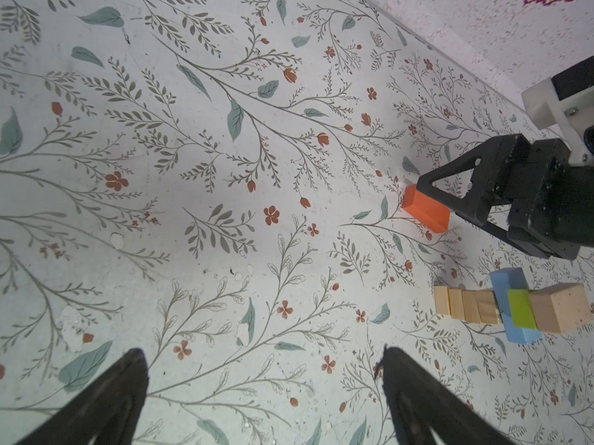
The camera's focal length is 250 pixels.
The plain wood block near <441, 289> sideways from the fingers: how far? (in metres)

right by 0.200 m

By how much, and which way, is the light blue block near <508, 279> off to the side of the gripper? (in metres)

right by 0.223 m

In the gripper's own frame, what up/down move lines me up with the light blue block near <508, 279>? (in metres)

down by 0.061 m

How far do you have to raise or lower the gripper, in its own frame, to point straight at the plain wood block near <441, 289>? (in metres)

down by 0.108 m

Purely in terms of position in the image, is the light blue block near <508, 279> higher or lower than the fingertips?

higher

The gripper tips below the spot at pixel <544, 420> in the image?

no

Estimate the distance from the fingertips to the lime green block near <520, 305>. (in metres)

0.248 m

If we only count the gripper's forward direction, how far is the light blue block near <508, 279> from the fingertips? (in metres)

0.119 m

